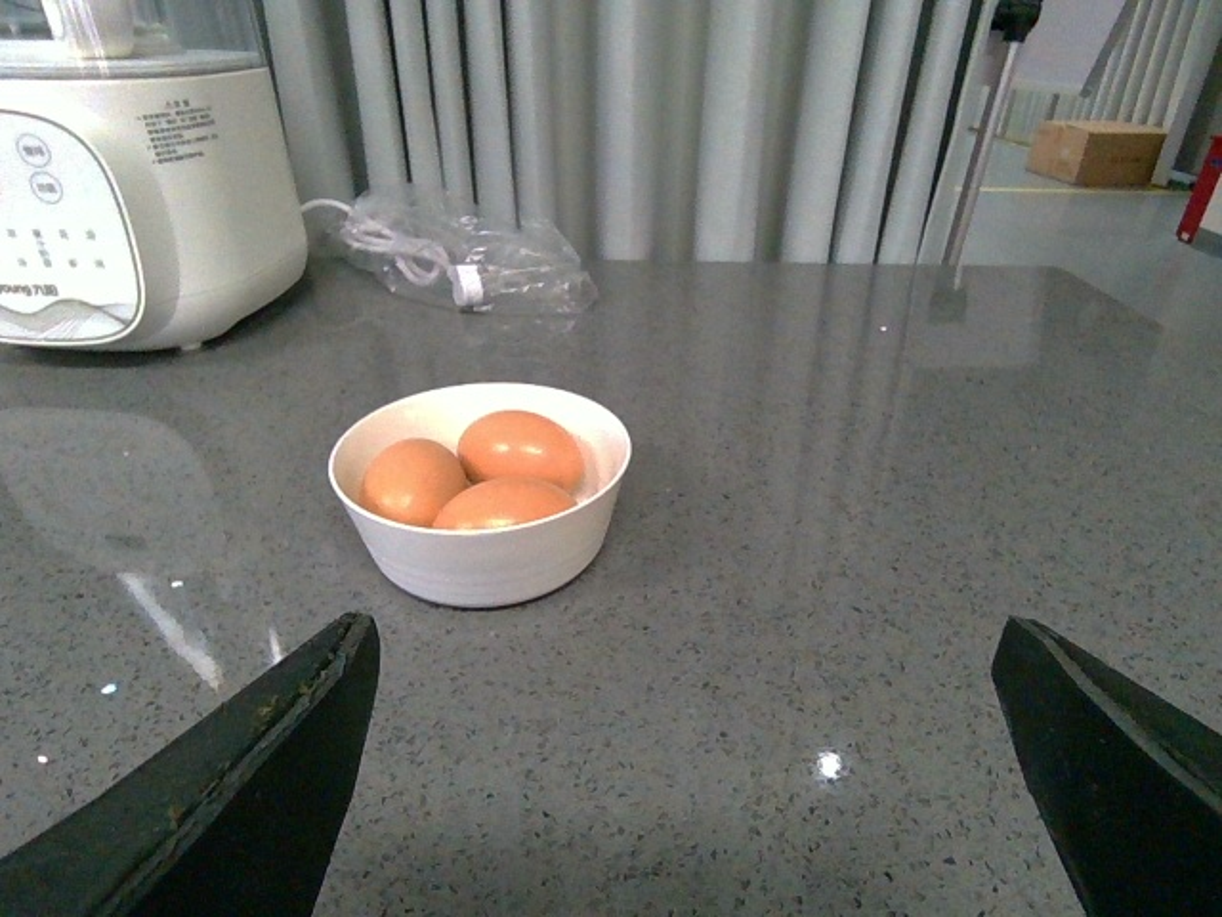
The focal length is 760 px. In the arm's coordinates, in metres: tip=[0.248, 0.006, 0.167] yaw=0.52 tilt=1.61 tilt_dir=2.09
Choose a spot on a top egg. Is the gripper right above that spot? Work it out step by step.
Top egg: pixel (506, 444)
Going straight down, the gripper lands: below the image
Gap right in the image ≈ -0.056 m
Gap up in the image ≈ 0.215 m
Image right, in the arm's axes = (cos(yaw), sin(yaw)) = (cos(0.52), sin(0.52)) = (0.868, 0.497)
Image up, in the arm's axes = (-sin(yaw), cos(yaw)) = (-0.497, 0.868)
Move = gap right · image right + gap up · image up = -0.056 · (0.868, 0.497) + 0.215 · (-0.497, 0.868) = (-0.155, 0.159) m
Target = tip + move = (0.248, 0.006) + (-0.155, 0.159) = (0.093, 0.165) m
Distance to move = √((-0.155)² + 0.159²) = 0.222 m
Lined up (within 0.02 m)? 0.222 ≥ 0.02, so no
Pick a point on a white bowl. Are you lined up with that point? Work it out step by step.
White bowl: pixel (516, 564)
Going straight down, the gripper lands: below the image
Gap right in the image ≈ -0.044 m
Gap up in the image ≈ 0.146 m
Image right, in the arm's axes = (cos(yaw), sin(yaw)) = (cos(0.52), sin(0.52)) = (0.868, 0.497)
Image up, in the arm's axes = (-sin(yaw), cos(yaw)) = (-0.497, 0.868)
Move = gap right · image right + gap up · image up = -0.044 · (0.868, 0.497) + 0.146 · (-0.497, 0.868) = (-0.111, 0.105) m
Target = tip + move = (0.248, 0.006) + (-0.111, 0.105) = (0.137, 0.111) m
Distance to move = √((-0.111)² + 0.105²) = 0.153 m
Lined up (within 0.02 m)? 0.153 ≥ 0.02, so no
